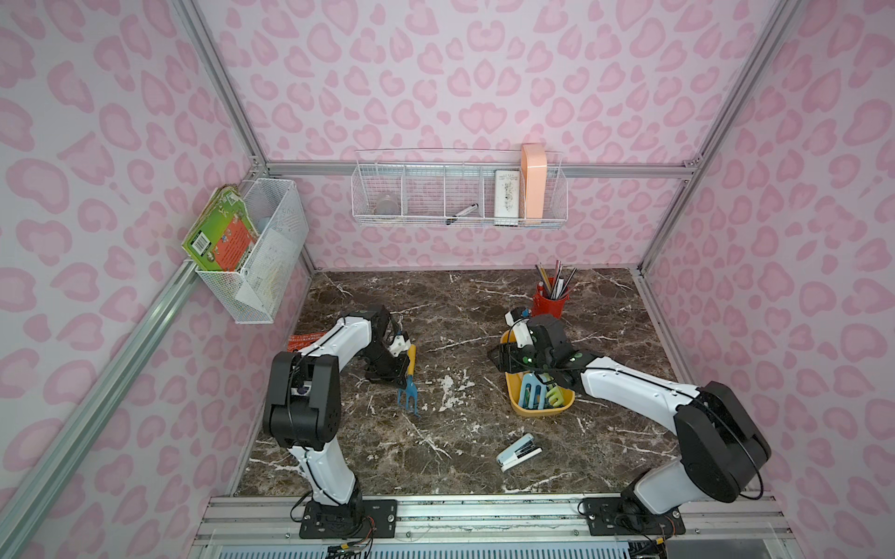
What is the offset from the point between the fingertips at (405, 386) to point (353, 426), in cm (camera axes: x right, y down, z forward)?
-13.0, 9.4, -2.3
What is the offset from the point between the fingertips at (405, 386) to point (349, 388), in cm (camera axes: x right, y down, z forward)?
-16.1, 1.6, 4.3
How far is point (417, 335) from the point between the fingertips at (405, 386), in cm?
19.2
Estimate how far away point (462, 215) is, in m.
0.97
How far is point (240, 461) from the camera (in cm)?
88.3
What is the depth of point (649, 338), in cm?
105.0
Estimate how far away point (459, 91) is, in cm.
84.8
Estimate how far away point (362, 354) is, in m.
0.77
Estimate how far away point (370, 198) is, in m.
1.00
